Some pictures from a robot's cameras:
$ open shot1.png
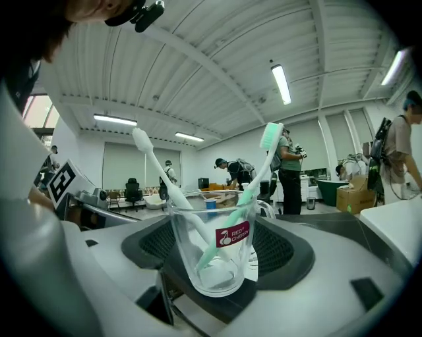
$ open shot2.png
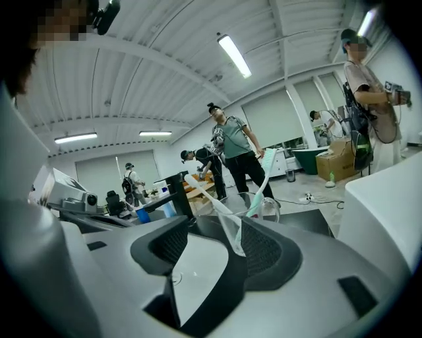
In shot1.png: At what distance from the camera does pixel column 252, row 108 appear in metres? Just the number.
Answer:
2.35
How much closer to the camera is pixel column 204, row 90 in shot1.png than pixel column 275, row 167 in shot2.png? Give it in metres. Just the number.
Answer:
0.45
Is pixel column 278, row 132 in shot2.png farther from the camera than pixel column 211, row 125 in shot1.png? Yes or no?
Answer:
No.
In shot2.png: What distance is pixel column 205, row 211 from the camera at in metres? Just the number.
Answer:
1.89
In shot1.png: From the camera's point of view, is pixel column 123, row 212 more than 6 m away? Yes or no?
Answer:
No.
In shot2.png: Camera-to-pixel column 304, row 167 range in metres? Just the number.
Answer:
2.01
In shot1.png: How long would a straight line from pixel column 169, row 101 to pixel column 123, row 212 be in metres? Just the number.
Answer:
3.68
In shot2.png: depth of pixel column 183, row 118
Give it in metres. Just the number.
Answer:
3.43
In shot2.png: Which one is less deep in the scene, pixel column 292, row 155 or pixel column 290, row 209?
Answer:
pixel column 290, row 209
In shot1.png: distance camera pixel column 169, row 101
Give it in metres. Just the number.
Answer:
2.06
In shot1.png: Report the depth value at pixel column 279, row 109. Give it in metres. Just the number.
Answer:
2.52
